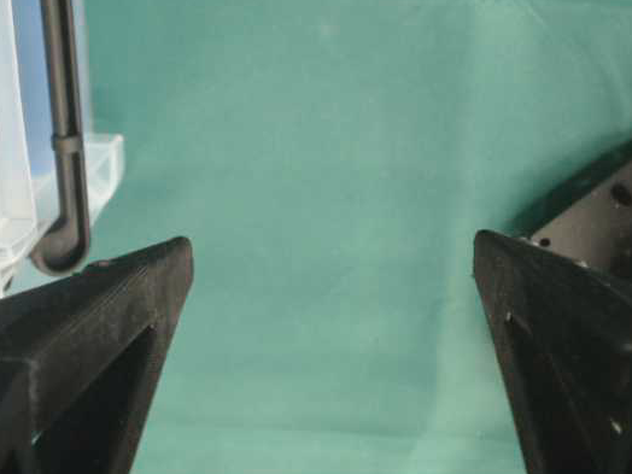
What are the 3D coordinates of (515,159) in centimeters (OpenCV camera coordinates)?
(9.3, -3.6, 36.3)

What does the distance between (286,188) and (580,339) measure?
276 millimetres

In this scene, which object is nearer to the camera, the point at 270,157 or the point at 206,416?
the point at 270,157

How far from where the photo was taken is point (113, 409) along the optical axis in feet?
0.413

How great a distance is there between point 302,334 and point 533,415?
286 mm

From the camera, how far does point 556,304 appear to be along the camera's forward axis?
0.368 feet

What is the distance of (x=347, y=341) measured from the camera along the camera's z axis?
1.344ft

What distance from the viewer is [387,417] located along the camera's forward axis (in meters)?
0.430

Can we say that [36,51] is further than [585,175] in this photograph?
No

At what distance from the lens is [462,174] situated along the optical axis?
0.367m

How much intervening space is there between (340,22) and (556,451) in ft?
0.836

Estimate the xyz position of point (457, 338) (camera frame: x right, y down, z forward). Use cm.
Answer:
(7.4, 5.3, 40.6)

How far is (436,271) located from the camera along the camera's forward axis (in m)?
0.390

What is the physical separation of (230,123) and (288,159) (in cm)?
3.1

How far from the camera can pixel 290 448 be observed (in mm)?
441

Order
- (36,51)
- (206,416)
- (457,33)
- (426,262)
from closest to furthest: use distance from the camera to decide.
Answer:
(36,51), (457,33), (426,262), (206,416)

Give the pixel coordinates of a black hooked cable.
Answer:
(64, 110)

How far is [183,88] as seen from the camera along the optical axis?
0.354 meters
